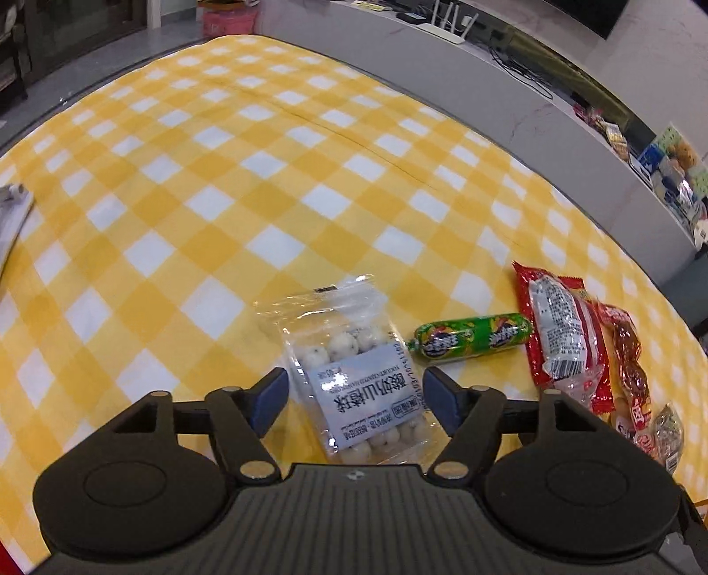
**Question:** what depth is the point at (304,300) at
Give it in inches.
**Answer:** about 7.4 in

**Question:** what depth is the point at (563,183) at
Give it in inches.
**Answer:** about 44.4 in

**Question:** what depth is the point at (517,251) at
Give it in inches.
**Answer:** about 10.0 in

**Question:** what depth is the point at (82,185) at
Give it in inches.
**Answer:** about 7.4 in

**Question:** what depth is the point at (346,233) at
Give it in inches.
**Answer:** about 8.7 in

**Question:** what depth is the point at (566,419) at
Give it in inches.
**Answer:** about 3.0 in

